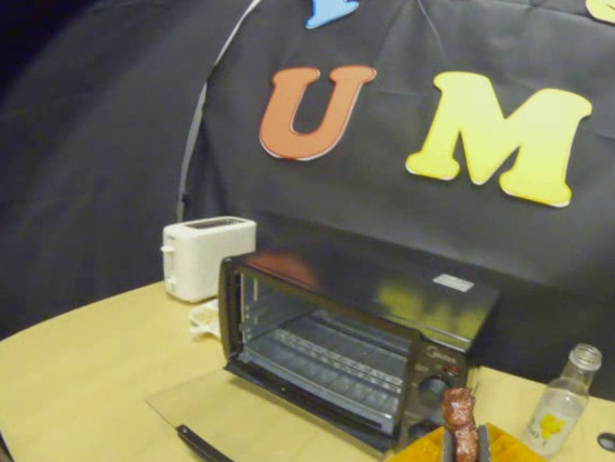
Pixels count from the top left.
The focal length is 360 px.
- What's the depth to the spot at pixel 231,260 (centimeters)? Return JSON.
- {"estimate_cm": 47.7}
- What's the depth to the spot at pixel 396,74 (centimeters)? Return JSON.
- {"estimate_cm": 74.7}
- What's the depth to the spot at pixel 536,427 (centimeters)? Return JSON.
- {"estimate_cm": 29.3}
- What's the depth to the spot at pixel 293,146 (centimeters)? Return JSON.
- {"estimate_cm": 89.9}
- What's the depth to the spot at pixel 328,359 (centimeters)? Return JSON.
- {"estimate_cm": 50.9}
- What's the depth to the spot at pixel 591,51 (centimeters)? Return JSON.
- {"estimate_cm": 48.4}
- Depth estimate for the spot at pixel 202,256, please. (Unit: centimeters) Return JSON.
- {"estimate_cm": 75.0}
- Work out how far the spot at pixel 536,427 is from the spot at pixel 328,359. (Unit: centimeters) Return JSON.
- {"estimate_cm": 33.1}
